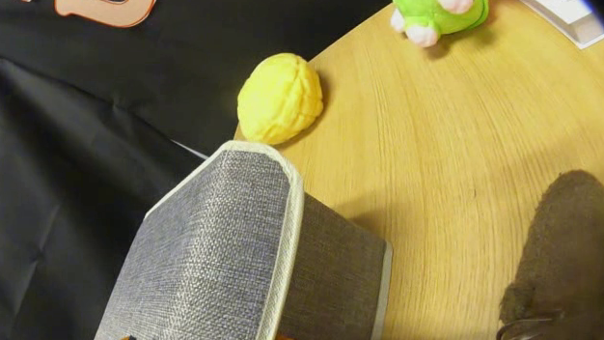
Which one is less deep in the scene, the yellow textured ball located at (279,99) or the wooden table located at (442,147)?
wooden table
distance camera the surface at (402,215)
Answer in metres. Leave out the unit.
0.285
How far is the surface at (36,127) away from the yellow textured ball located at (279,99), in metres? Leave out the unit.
0.866
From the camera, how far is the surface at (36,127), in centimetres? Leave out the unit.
75.8
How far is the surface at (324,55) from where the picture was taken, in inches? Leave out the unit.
24.2
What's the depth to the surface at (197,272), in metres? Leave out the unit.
0.132
